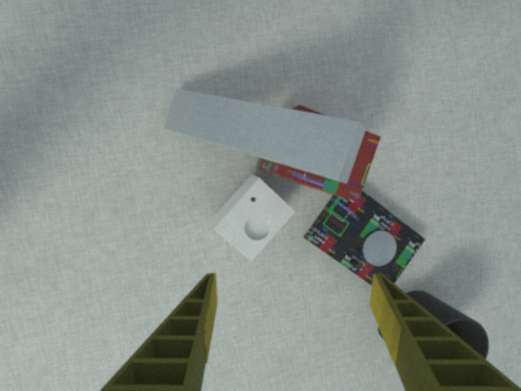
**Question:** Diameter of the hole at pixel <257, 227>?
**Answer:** approx. 3 cm

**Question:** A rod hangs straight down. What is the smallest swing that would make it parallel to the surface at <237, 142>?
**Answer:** approx. 42 deg

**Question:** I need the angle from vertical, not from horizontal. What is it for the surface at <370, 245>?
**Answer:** approx. 90 deg

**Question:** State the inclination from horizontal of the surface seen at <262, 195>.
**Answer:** approx. 0 deg

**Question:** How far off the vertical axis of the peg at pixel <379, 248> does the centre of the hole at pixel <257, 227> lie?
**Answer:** approx. 17 cm

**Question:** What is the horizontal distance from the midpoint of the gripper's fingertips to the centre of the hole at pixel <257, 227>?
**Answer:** approx. 3 cm

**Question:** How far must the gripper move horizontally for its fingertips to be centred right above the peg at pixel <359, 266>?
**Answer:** approx. 17 cm

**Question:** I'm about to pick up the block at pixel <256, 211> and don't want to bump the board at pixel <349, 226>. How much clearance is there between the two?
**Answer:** approx. 5 cm

